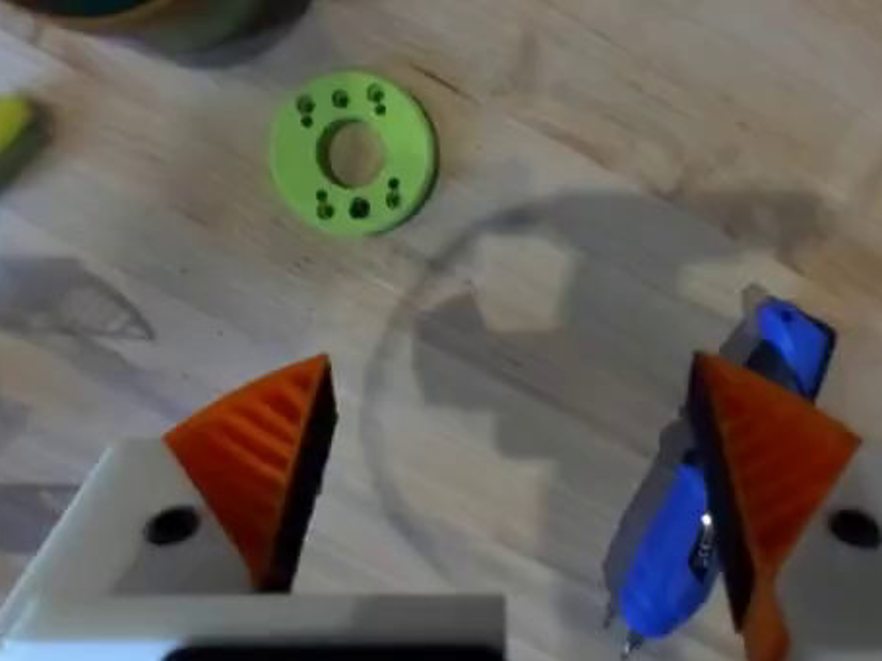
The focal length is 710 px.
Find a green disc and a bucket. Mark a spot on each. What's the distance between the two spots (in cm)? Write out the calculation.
Green disc: pixel (342, 97), depth ≈ 38.7 cm
Bucket: pixel (179, 26), depth ≈ 32.8 cm
Difference across the image ≈ 6.4 cm
Depth difference = 38.7 - 32.8 = 5.9 cm
Distance = √(difference across the image² + depth difference²) = √(6.4² + 5.9²) = 8.7 cm
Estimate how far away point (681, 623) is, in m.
0.40
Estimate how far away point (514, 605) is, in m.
0.44
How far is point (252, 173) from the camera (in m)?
0.40
